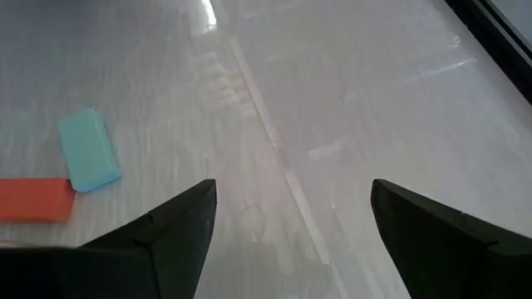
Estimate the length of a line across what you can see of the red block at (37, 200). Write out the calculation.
True span ≈ 3.0 cm
Opposite edges: (37, 178), (37, 220)
Span in the image = 220 − 178 = 42 px
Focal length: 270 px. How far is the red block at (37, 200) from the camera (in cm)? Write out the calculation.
Depth = focal length × true span ÷ span in the image = 270 × 3.0 ÷ 42 = 19.3 cm
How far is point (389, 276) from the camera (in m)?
0.20
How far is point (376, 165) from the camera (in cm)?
23.0
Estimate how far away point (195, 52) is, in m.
0.26
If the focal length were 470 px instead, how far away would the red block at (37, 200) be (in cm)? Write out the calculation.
Depth = focal length × true span ÷ span in the image = 470 × 3.0 ÷ 42 = 33.6 cm
